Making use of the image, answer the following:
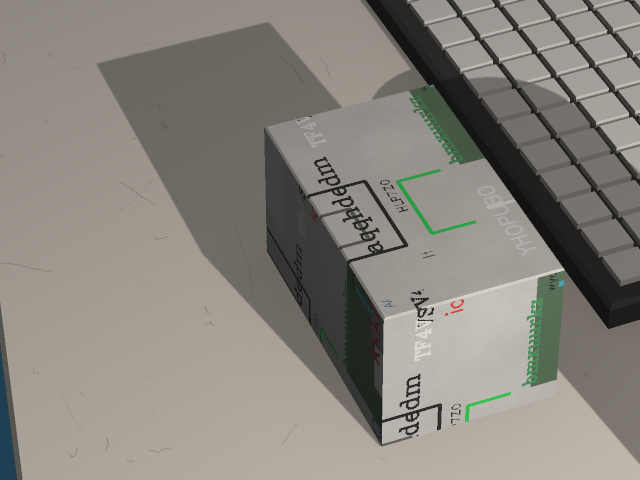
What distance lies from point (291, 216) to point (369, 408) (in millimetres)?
88

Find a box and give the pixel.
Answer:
(412, 263)

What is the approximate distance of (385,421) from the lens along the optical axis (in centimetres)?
101.8

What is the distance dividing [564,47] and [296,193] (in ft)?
0.646

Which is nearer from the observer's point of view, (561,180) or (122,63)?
(561,180)

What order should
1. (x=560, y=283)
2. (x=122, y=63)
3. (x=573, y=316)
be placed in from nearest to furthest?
(x=560, y=283), (x=573, y=316), (x=122, y=63)

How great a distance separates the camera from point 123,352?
42.02 inches

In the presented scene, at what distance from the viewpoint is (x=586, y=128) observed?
3.773 ft

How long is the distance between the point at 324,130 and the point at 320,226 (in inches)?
2.10

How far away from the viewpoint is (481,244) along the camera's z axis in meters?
1.013

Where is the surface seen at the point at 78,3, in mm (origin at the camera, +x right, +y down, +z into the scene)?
(-113, -111, 1245)

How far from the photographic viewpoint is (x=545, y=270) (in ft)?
3.287

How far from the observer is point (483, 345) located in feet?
3.320

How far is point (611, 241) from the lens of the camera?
3.580 feet

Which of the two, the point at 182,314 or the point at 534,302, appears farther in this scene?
the point at 182,314

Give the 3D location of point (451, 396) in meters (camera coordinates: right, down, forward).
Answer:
(0.051, 0.060, 1.023)

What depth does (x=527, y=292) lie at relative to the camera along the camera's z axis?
1.003 metres
